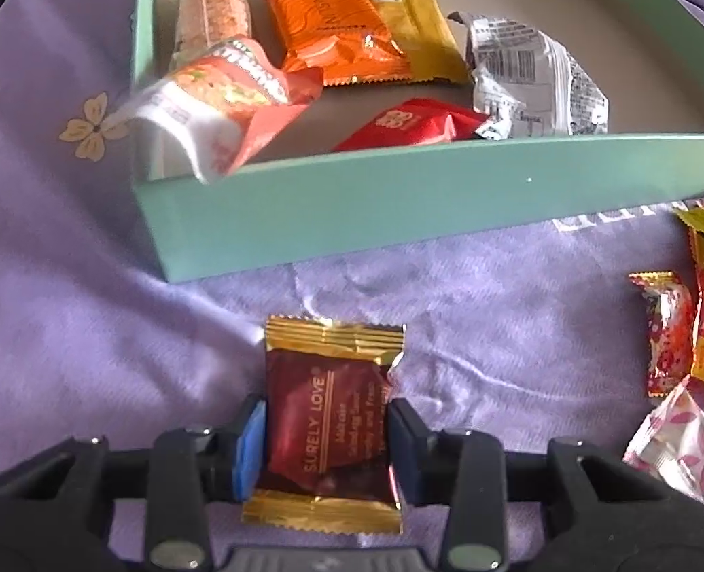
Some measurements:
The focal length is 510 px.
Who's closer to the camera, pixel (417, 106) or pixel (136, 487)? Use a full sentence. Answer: Of pixel (417, 106) and pixel (136, 487), the shallower in depth is pixel (136, 487).
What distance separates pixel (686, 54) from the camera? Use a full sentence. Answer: As far as I can tell, pixel (686, 54) is 30.3 centimetres from the camera.
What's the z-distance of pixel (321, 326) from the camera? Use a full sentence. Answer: From the viewpoint of this photo, pixel (321, 326) is 16.6 centimetres away.
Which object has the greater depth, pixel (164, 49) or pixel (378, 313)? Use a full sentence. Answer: Comparing pixel (378, 313) and pixel (164, 49), the more distant object is pixel (164, 49).
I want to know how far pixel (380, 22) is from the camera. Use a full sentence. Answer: The range from the camera to pixel (380, 22) is 24.9 centimetres.
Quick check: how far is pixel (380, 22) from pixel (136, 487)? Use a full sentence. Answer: Taking depth into account, pixel (380, 22) and pixel (136, 487) are 25.1 centimetres apart.
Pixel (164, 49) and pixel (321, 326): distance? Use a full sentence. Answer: Measured point to point, pixel (164, 49) and pixel (321, 326) are 17.3 centimetres apart.
